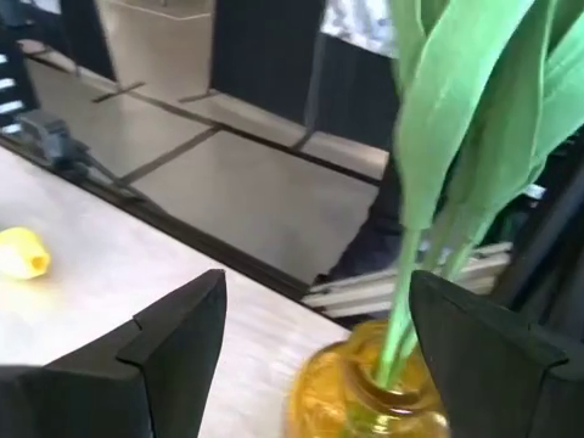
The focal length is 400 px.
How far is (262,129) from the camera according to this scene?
91.95 inches

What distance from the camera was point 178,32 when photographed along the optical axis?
3710 millimetres

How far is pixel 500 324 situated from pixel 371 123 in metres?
2.185

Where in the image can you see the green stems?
[404, 307]

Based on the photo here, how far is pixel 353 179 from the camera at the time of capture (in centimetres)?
201.5

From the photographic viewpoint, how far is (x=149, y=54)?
10.406 feet

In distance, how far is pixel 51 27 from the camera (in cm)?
251.3

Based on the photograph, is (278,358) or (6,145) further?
(6,145)

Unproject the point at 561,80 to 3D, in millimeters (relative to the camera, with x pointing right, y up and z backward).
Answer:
(59, 30, -87)

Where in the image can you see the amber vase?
(370,389)

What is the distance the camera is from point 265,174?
196.6 cm

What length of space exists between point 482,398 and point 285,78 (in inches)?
93.12

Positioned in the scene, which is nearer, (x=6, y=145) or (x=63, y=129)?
(x=63, y=129)

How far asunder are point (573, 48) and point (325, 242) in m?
1.548

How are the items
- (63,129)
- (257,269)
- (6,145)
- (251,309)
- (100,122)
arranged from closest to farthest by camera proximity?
(251,309)
(257,269)
(63,129)
(6,145)
(100,122)

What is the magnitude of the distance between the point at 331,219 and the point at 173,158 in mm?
881

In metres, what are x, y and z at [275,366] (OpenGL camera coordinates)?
(-0.011, -0.100, -0.266)

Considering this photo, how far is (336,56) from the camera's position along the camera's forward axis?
2054mm

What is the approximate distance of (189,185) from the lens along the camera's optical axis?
6.042 feet
